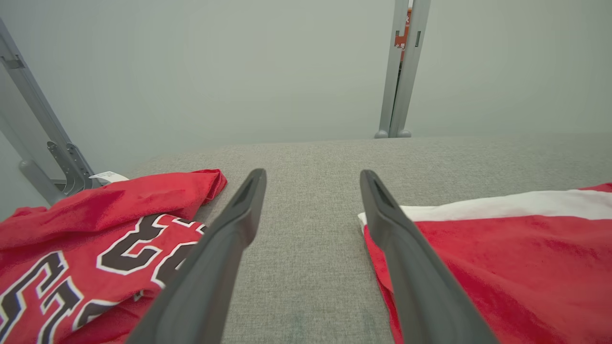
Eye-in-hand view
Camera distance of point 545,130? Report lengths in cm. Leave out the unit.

67.1

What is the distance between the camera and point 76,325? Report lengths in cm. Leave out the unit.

12.5

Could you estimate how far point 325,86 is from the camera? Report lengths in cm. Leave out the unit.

61.4

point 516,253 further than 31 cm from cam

no

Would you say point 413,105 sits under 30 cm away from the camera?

no

